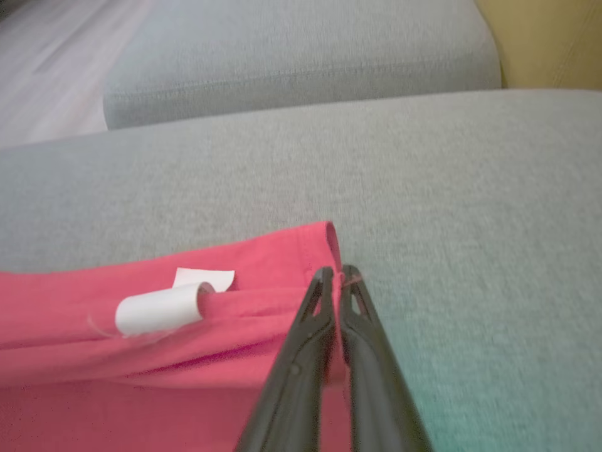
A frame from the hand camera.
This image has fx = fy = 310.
I want to know how far point <520, 120> is from the camera. (Unit: centimeters) Format: JSON
Answer:
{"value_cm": 22.8}
Judging by depth only, is point <483, 263> nearer to the viewer than point <551, 334>? Format: JSON
Answer:
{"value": false}
Along the viewing direction, how far away is point <360, 333> (centimeters)? Format: JSON
Answer:
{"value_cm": 7.2}
Where along the depth axis is point <594, 392>, counting from the camera (centimeters)? Format: JSON
Answer:
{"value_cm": 10.9}
depth of point <399, 166>
(Unit: centimeters) Format: JSON
Answer:
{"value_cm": 20.7}
